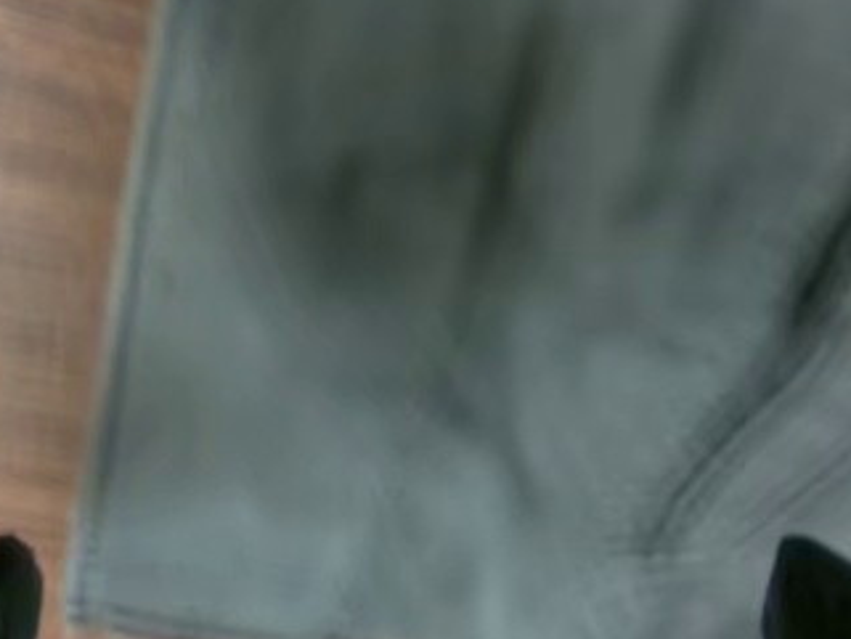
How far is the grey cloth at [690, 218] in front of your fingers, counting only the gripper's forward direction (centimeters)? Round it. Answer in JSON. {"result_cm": 7}
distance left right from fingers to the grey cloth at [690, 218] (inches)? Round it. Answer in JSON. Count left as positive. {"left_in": -2}
